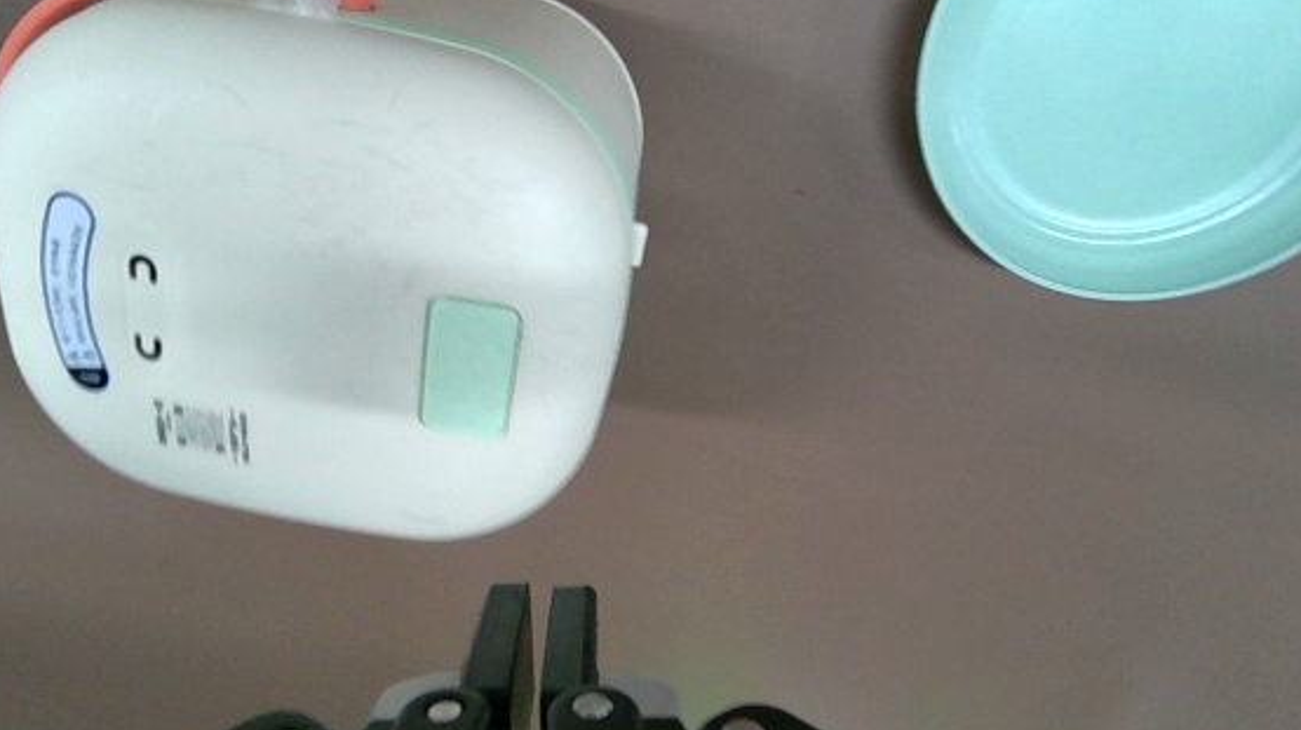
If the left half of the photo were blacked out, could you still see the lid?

No.

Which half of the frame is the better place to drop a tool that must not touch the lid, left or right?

Right.

